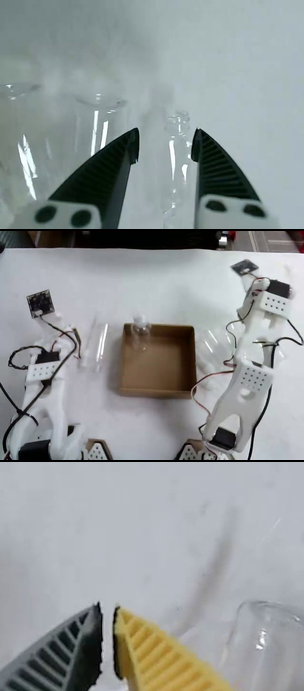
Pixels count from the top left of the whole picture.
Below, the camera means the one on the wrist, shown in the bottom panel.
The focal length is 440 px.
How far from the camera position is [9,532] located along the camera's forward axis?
0.22 metres

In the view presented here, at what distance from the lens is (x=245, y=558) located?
0.23 meters

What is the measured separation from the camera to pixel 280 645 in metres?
0.22

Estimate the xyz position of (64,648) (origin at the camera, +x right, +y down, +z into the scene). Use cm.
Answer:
(-2.2, 1.8, 11.2)

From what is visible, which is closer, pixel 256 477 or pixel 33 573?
pixel 33 573

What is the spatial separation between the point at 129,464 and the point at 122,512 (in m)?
0.03

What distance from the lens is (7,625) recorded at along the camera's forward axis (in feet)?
0.67

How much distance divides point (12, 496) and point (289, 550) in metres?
0.15

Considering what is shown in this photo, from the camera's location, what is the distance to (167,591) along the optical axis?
22.1 cm

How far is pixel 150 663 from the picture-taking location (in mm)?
111

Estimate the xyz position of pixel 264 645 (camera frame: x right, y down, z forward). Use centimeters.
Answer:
(5.5, 3.3, 21.8)

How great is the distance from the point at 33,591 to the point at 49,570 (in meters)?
0.01

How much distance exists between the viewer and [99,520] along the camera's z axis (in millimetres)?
230

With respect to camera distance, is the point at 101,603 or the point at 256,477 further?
the point at 256,477

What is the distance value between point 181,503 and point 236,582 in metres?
0.05

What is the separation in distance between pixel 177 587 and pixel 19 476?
0.10 m

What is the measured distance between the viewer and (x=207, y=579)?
227 mm

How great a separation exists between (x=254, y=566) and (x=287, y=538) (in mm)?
28

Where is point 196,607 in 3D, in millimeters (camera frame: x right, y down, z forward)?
(22, 15, 220)

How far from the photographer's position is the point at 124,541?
0.747 feet
